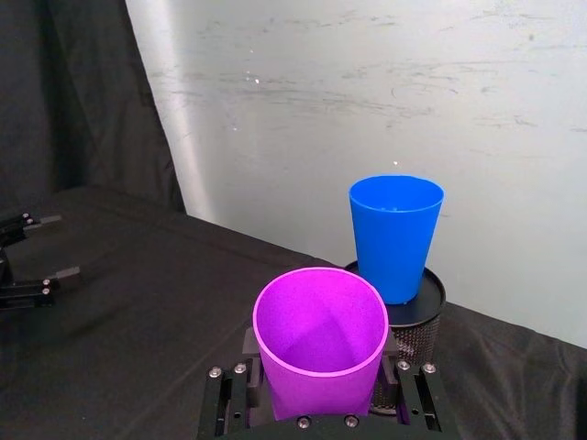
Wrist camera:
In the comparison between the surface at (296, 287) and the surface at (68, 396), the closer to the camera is the surface at (296, 287).
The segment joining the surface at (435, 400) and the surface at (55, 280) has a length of 12.8 inches.
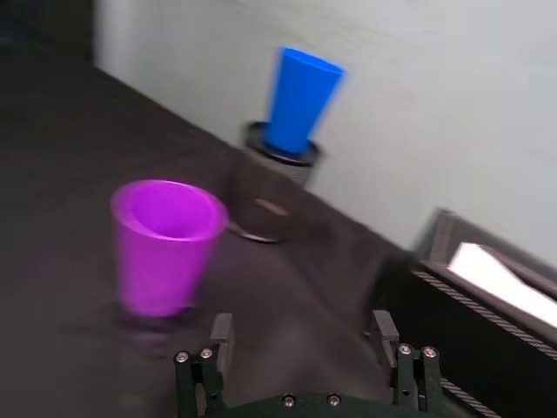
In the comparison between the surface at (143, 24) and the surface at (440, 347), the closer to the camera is the surface at (440, 347).
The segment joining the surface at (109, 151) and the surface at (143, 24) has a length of 24.9 inches.
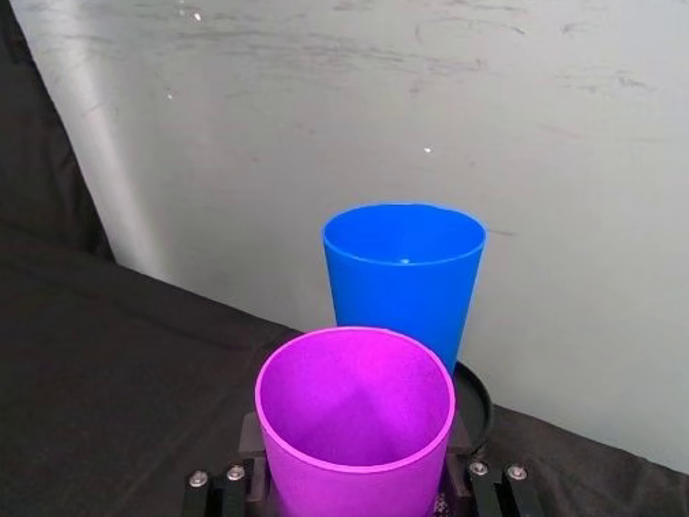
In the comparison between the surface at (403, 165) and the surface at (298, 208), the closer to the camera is the surface at (403, 165).
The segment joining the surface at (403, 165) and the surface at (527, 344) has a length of 10.7 inches.
